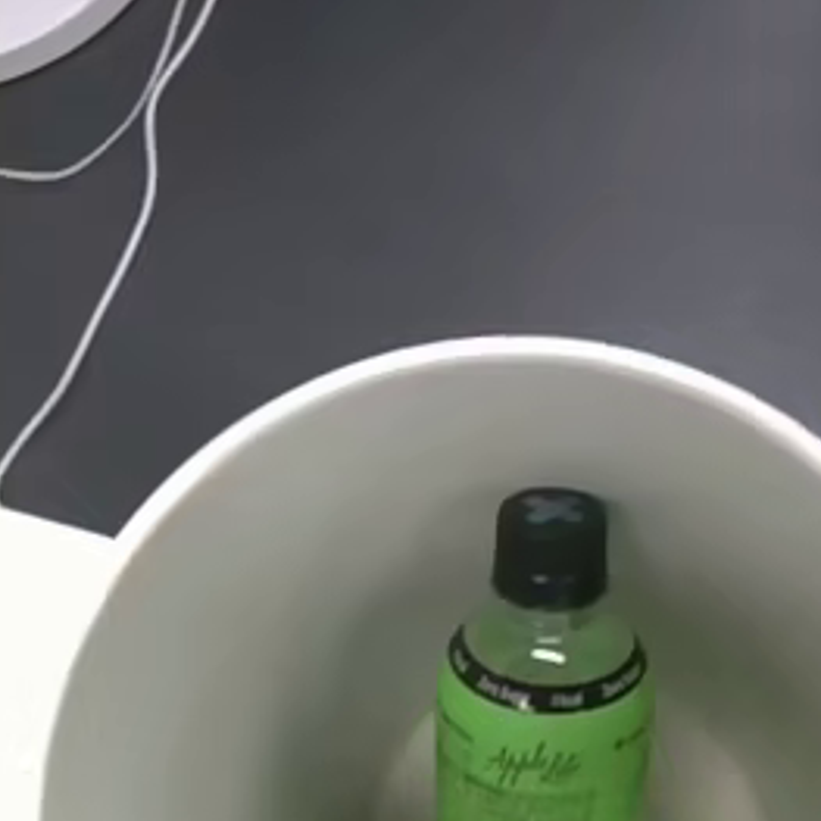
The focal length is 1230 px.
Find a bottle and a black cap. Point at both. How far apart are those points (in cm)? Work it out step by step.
Bottle: pixel (547, 716), depth ≈ 32.6 cm
Black cap: pixel (547, 544), depth ≈ 32.0 cm
Difference in the image plane ≈ 4.5 cm
Depth difference = 32.6 - 32.0 = 0.6 cm
Distance = sqrt(difference in the image plane^2 + depth difference^2) = sqrt(4.5^2 + 0.6^2) = 4.5 cm
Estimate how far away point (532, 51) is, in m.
1.45
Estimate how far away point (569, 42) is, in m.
1.44
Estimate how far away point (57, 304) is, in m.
1.43
